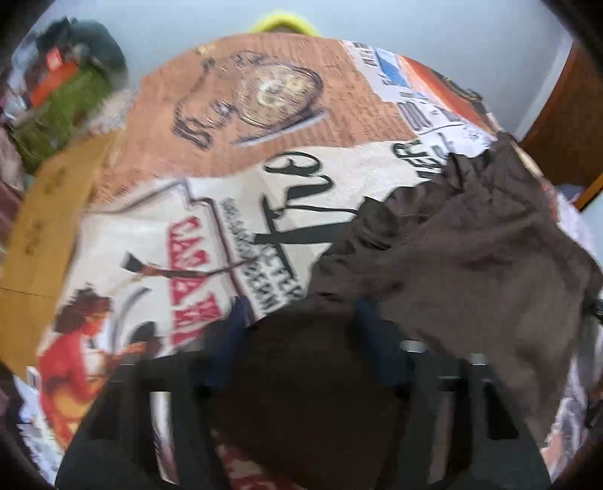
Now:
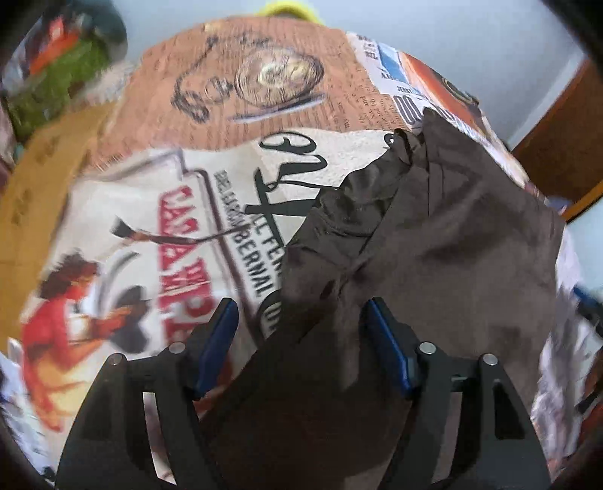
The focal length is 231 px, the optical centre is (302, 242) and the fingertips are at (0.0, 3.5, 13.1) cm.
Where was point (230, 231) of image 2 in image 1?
[240, 263]
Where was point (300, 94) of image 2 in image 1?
[302, 111]
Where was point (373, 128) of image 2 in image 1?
[379, 139]
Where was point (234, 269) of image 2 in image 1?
[246, 303]
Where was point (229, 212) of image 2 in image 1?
[237, 242]
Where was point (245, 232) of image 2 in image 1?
[254, 264]
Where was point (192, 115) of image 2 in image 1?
[194, 142]
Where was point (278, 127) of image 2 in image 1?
[282, 148]
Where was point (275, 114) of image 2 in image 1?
[278, 134]
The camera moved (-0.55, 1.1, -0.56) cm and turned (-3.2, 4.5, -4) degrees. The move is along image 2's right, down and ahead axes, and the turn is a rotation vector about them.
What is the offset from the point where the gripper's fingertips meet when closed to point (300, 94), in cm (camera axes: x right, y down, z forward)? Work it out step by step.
Match in image 1: (302, 111)
Lens distortion: too large to triangulate
Depth by eye: about 25.0 cm
Right of the camera: about -0.2 cm
Down from the camera: about -18.8 cm
From the fingertips = (right, down, depth) - fingertips = (-0.2, -18.8, 25.0) - (0.0, 3.5, 13.1) = (-0.2, -22.3, 11.9) cm
Between the fingers? no
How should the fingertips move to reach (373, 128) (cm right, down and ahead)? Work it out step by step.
Match in image 1: (379, 139)
Lens distortion: too large to triangulate
Depth by eye: about 23.2 cm
Right of the camera: about 8.2 cm
Down from the camera: about -13.1 cm
From the fingertips = (right, down, depth) - fingertips = (8.2, -13.1, 23.2) - (0.0, 3.5, 13.1) = (8.2, -16.6, 10.1) cm
Between the fingers? no
